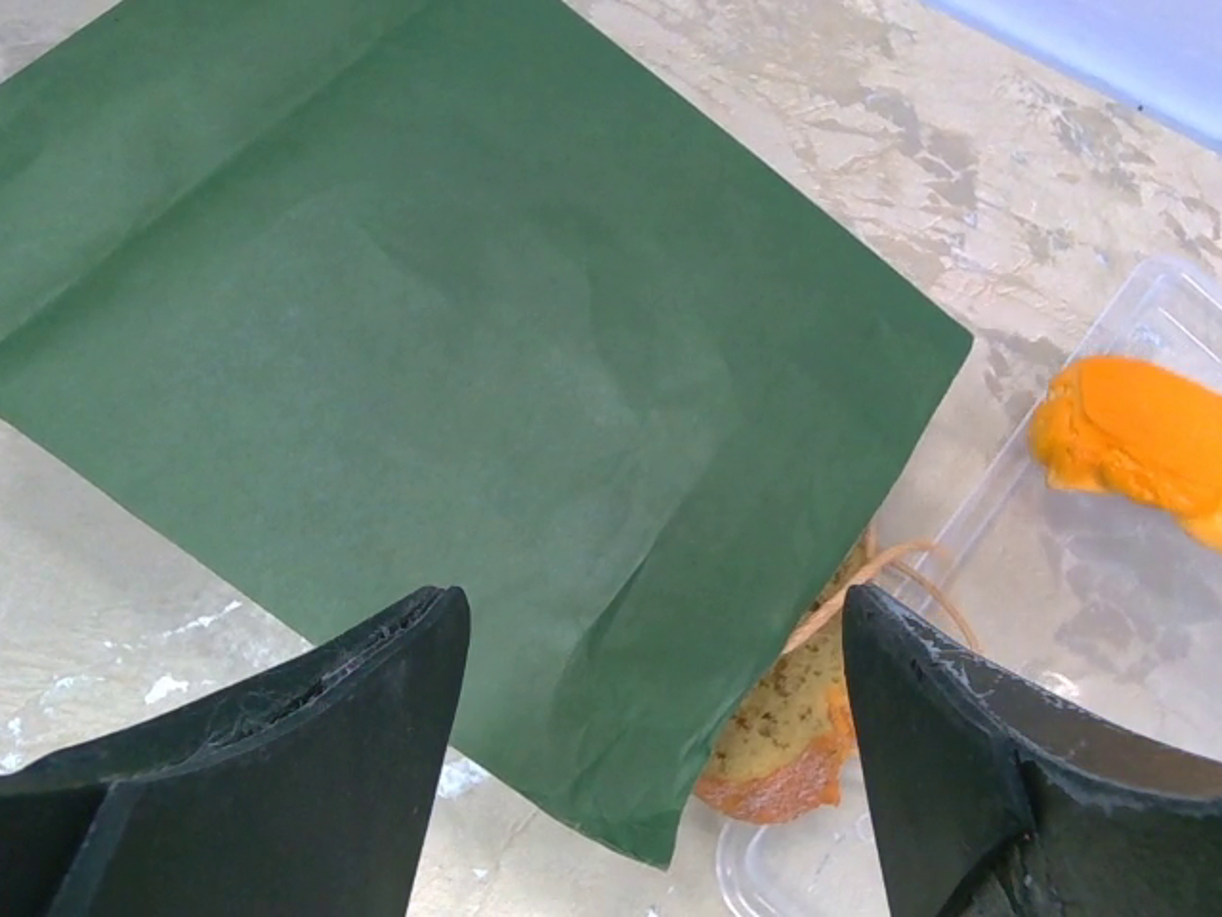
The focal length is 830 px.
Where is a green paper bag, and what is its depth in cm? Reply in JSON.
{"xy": [340, 256], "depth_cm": 23.1}
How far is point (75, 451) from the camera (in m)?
0.20
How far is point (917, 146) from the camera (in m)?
0.43
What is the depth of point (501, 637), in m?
0.21
